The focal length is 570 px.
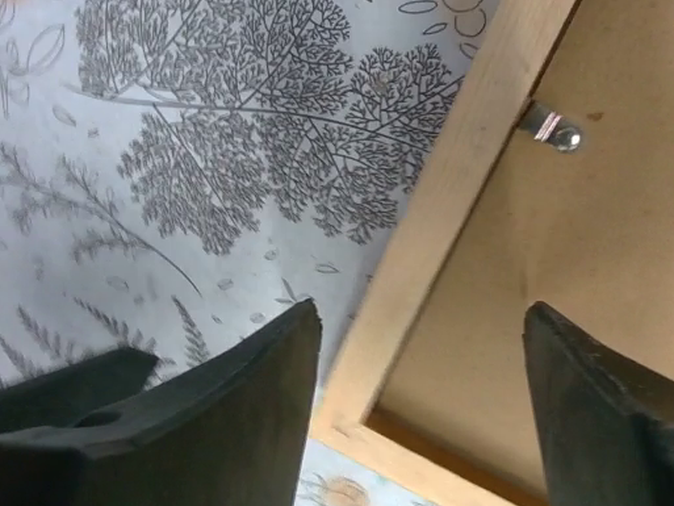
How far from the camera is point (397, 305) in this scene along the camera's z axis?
0.512ft

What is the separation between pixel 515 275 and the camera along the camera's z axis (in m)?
0.15

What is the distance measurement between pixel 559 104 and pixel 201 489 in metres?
0.11

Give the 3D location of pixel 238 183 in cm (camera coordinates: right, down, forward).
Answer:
(-3.0, -2.2, 18.4)

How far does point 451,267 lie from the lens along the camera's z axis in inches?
6.19

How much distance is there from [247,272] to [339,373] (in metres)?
0.05

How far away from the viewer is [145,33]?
178mm

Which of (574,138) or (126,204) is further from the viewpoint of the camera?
(126,204)

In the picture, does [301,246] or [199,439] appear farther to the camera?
[301,246]

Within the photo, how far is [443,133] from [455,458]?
0.10m

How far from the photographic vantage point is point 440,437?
0.579ft

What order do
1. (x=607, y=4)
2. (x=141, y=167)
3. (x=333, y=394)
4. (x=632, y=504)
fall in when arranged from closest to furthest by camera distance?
(x=632, y=504) → (x=607, y=4) → (x=333, y=394) → (x=141, y=167)

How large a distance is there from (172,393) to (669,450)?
69 mm

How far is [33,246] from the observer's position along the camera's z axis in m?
0.23

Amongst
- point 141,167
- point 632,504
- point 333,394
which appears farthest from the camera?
point 141,167

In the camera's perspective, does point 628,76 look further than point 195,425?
Yes

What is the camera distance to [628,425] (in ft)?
0.22

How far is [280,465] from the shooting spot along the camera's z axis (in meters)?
0.11

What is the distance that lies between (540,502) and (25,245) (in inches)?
7.92

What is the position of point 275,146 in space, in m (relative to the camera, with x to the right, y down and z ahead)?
(-0.018, -0.032, 0.175)

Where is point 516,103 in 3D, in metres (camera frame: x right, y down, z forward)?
(0.042, -0.035, 0.127)

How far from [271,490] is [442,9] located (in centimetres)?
11.9

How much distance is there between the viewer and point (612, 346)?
147 mm
